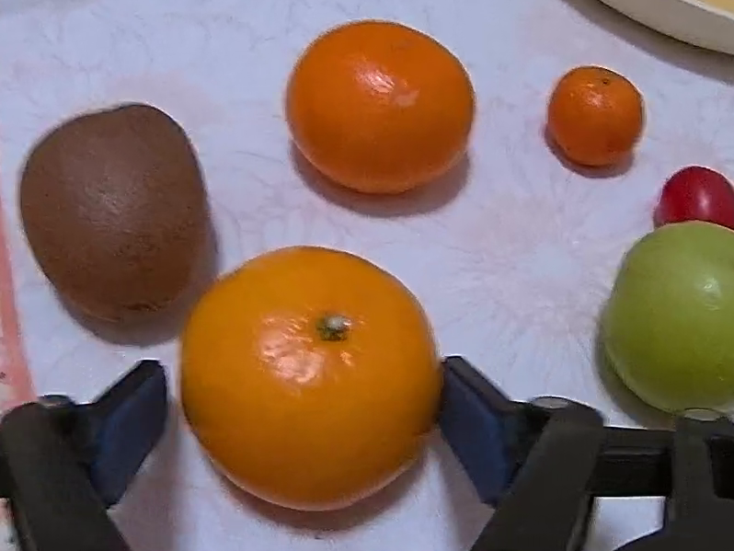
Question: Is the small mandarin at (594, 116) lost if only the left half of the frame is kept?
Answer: yes

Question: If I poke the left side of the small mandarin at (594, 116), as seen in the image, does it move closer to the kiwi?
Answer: no

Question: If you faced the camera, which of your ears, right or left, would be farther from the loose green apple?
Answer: right

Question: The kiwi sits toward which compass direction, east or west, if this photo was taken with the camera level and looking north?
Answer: west

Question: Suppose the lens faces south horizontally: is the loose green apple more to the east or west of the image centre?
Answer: west

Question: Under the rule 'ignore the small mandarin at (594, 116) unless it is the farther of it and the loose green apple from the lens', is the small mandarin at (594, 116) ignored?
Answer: no

